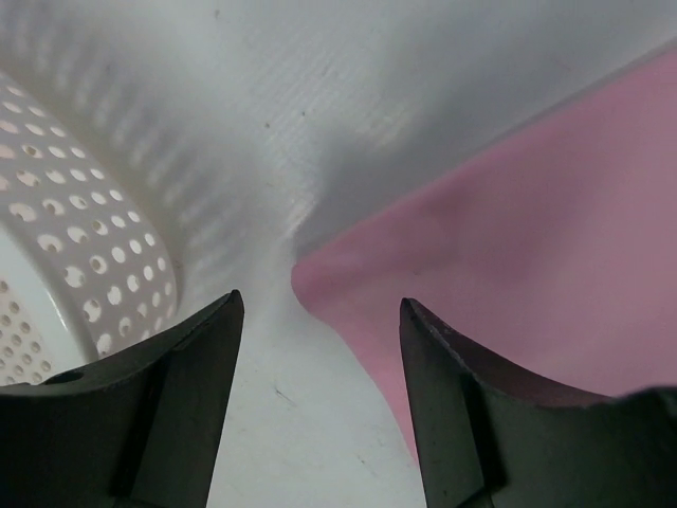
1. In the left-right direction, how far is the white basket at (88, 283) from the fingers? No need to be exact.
Left 3 inches
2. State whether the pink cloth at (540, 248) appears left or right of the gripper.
Right
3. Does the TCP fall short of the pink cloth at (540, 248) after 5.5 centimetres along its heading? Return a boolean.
False
